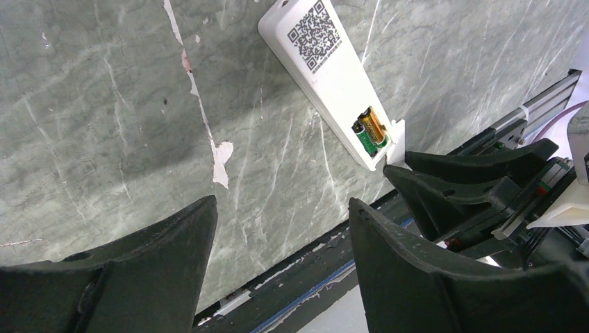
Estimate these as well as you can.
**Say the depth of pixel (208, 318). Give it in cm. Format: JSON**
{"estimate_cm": 24.6}

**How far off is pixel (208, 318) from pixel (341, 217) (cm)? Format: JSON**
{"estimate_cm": 14.6}

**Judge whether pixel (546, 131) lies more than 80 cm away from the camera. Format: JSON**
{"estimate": false}

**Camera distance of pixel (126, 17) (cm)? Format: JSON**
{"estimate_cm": 12.4}

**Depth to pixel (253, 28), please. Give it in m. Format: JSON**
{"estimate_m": 0.157}

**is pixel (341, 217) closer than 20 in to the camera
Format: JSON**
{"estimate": true}

